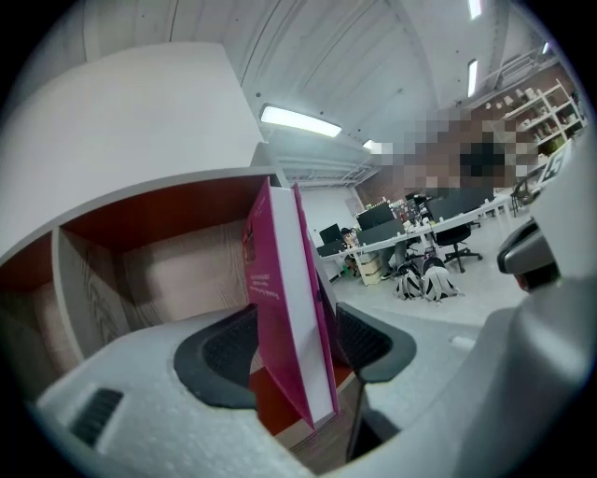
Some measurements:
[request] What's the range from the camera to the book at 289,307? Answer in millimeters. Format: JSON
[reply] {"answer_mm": 96}
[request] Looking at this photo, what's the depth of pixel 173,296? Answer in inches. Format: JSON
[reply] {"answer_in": 6.4}
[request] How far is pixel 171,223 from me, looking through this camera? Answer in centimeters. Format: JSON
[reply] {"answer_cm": 15.5}
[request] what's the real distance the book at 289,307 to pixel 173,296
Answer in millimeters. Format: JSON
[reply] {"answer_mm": 202}
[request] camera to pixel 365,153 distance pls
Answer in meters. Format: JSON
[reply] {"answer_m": 3.299}
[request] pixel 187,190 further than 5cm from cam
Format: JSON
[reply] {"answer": true}
